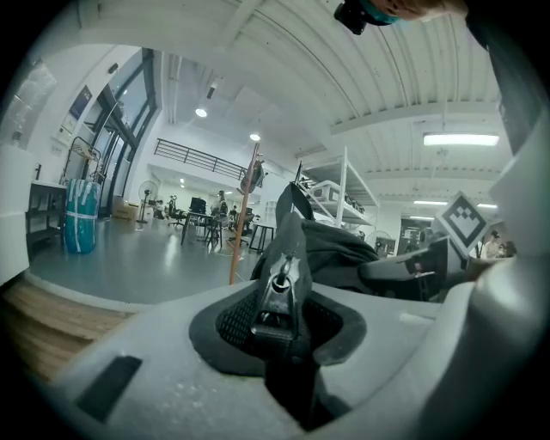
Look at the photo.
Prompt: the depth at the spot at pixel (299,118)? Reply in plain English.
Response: That's 1.62 metres.

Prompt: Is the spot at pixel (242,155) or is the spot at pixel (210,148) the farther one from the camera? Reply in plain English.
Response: The spot at pixel (242,155), by depth.

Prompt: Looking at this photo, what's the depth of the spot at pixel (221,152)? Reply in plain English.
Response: Roughly 5.78 metres.

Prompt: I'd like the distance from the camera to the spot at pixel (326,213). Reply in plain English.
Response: The camera is 1.14 metres from the spot at pixel (326,213).

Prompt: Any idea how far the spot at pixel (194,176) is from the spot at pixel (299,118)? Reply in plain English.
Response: Straight line: 5.35 metres.

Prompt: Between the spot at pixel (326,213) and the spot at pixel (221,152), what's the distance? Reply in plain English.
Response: About 6.44 metres.

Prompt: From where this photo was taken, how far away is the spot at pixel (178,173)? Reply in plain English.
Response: The depth is 4.77 metres.

